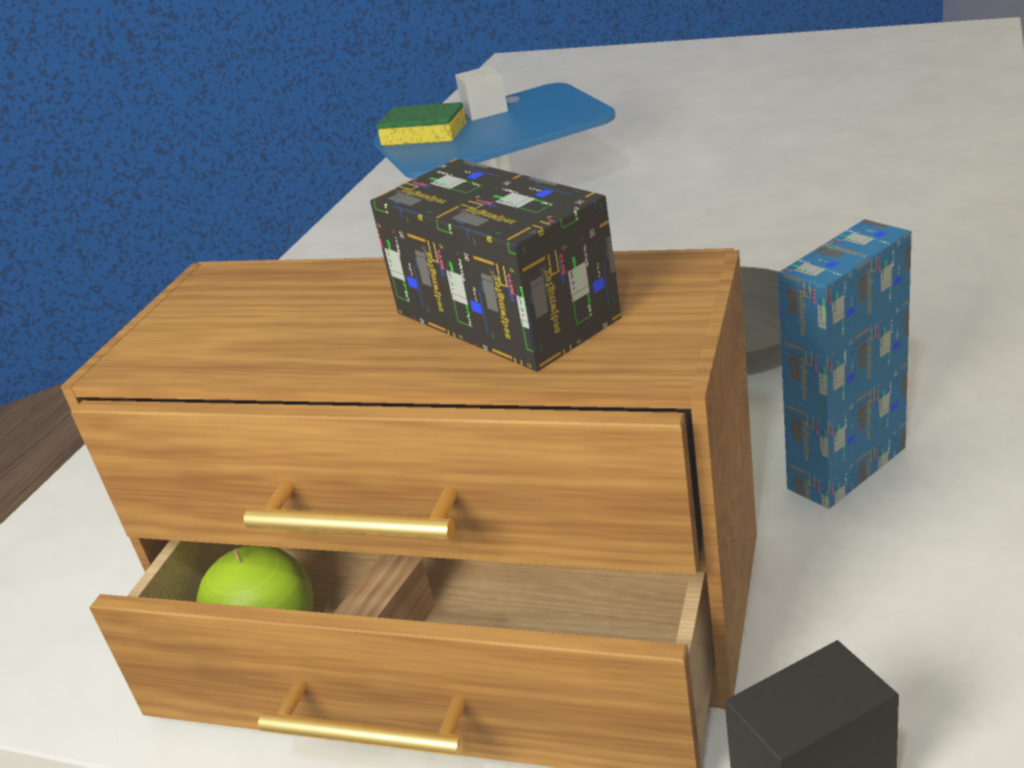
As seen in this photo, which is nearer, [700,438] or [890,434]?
[700,438]

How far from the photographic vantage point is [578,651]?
0.570 meters

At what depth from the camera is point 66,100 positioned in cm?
287.9

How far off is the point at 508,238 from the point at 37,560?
0.557 m

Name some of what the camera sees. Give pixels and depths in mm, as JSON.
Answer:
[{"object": "sponge", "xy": [421, 124], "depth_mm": 1226}]

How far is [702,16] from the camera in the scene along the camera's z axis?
3.714 m

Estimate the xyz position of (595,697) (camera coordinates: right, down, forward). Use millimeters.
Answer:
(44, 166, 586)

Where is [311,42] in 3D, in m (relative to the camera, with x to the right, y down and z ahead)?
(-0.566, -0.963, 3.123)

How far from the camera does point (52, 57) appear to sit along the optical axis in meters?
2.823

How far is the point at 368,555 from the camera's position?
81.1cm

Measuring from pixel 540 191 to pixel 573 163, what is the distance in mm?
857

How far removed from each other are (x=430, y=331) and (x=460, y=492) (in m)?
0.099

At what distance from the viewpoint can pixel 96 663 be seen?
779mm

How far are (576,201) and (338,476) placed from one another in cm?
20.1

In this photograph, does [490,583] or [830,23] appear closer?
[490,583]

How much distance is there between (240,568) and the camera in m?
0.714

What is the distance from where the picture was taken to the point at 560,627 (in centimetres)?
72.0

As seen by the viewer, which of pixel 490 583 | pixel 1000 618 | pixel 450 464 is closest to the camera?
pixel 450 464
